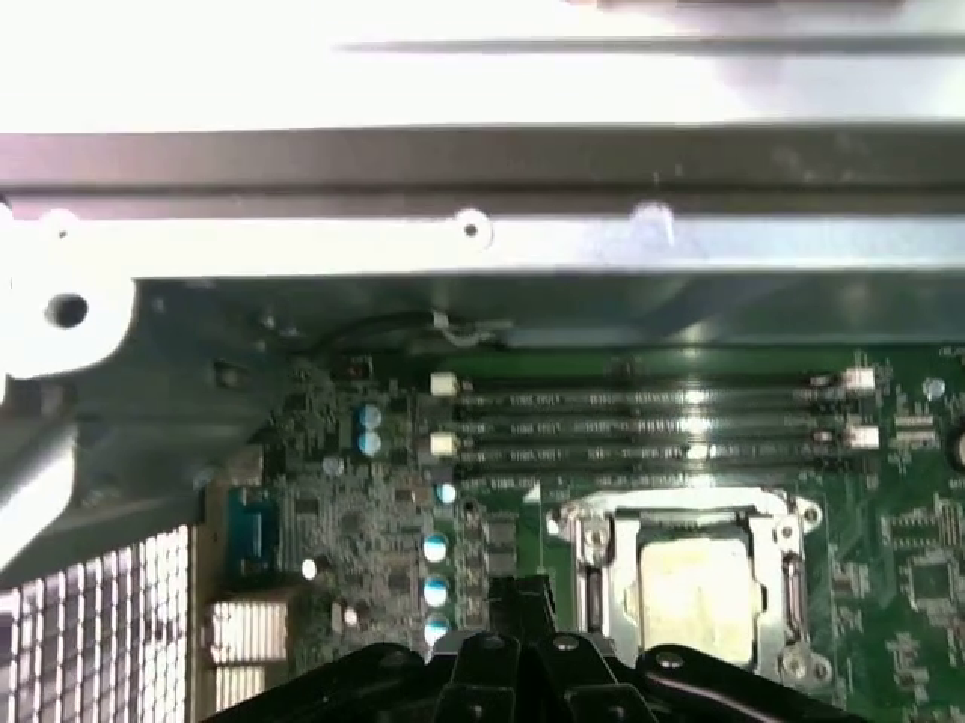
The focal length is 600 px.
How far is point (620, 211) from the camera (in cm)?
7.6
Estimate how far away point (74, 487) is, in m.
0.085
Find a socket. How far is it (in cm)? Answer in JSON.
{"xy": [694, 579], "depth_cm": 21.2}
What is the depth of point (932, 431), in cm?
22.9
